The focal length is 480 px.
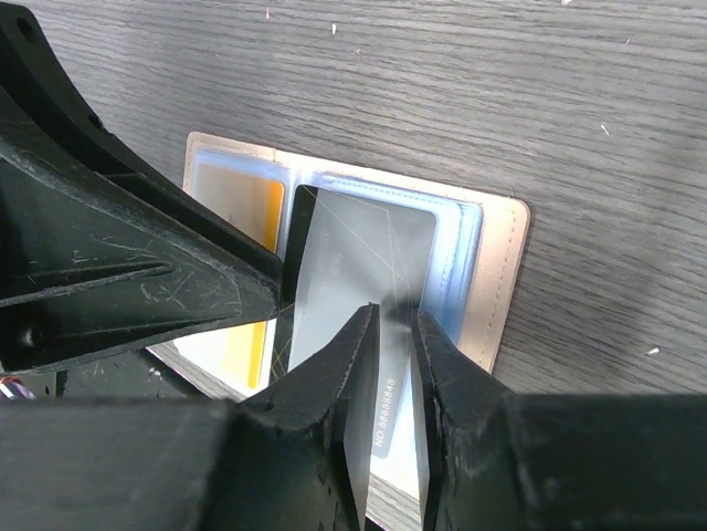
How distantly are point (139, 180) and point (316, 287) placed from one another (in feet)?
0.22

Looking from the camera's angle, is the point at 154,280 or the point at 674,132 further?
the point at 154,280

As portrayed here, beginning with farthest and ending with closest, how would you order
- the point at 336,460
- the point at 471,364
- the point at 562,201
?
the point at 562,201 → the point at 471,364 → the point at 336,460

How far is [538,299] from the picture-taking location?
0.439 ft

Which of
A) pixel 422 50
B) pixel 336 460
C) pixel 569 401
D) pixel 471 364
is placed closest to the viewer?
pixel 569 401

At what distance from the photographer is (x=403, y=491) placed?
173mm

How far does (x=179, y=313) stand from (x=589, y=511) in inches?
5.84

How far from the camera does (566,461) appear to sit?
0.098 ft

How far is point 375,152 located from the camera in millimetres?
163

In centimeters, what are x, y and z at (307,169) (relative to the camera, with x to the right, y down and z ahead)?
(-1.6, -3.5, 17.8)

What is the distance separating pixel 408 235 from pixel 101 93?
207 millimetres

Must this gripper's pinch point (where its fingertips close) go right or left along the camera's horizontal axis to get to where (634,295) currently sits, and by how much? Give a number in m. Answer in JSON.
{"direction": "right", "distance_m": 0.062}

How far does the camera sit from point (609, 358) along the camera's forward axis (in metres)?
0.12

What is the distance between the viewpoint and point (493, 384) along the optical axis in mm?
86

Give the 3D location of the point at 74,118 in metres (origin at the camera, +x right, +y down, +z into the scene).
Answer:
(-0.086, -0.045, 0.156)

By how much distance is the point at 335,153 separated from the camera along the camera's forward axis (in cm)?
17.4

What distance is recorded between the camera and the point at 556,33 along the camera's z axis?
123mm

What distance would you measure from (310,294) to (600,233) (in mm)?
100

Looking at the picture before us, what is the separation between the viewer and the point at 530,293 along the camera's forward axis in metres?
0.14

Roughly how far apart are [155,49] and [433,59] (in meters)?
0.15

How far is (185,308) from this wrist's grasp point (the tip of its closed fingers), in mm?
66

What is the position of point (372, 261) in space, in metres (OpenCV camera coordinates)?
(0.007, -0.001, 0.161)

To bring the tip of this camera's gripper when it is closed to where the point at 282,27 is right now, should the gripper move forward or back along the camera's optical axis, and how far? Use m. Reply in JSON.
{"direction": "forward", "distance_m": 0.034}

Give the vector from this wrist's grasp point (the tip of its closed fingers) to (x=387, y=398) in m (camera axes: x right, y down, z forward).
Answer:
(0.000, 0.028, 0.015)

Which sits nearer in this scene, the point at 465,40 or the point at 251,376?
the point at 465,40

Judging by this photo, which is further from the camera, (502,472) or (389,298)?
(389,298)

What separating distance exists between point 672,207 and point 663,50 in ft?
0.12
